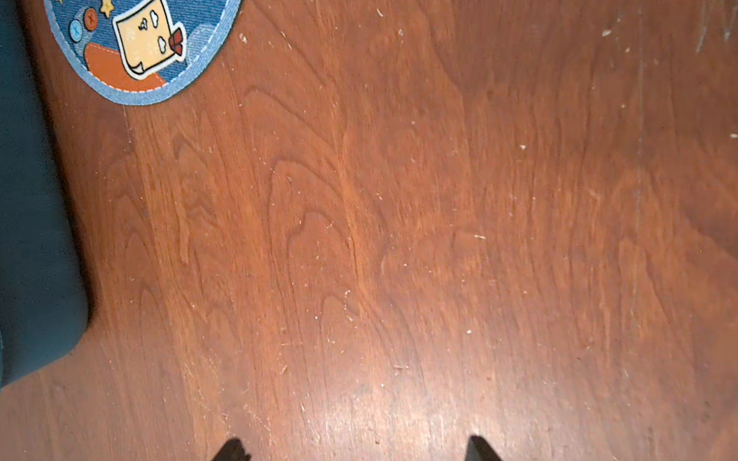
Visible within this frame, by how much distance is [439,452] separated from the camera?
20.0 cm

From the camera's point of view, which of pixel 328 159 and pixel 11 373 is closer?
pixel 328 159

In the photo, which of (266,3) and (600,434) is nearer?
(600,434)

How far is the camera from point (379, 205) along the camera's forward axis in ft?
0.636

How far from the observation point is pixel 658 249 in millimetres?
154

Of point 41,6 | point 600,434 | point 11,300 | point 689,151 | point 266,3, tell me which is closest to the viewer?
point 689,151

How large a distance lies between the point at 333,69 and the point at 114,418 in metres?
0.298

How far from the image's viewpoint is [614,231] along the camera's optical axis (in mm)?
158

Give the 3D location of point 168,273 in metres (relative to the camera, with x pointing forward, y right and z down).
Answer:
(0.256, -0.133, 0.027)

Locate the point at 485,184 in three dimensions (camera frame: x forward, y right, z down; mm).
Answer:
(174, 51, -18)

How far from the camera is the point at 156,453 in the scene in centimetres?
28.7

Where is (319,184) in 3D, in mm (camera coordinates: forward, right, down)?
(205, -26, -22)

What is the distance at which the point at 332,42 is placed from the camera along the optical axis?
0.191 metres

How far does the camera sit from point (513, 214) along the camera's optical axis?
0.563 ft

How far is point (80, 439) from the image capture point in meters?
0.324

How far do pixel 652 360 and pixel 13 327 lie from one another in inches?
13.49

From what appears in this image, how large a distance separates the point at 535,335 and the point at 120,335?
28.0cm

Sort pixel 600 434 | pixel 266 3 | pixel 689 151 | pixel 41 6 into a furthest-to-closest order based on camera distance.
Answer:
pixel 41 6 → pixel 266 3 → pixel 600 434 → pixel 689 151

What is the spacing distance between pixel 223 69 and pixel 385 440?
0.209m

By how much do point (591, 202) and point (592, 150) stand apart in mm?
19

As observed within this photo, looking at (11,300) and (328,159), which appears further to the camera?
(11,300)

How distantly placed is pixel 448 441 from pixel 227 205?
0.170 meters

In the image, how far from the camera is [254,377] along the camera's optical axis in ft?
0.788
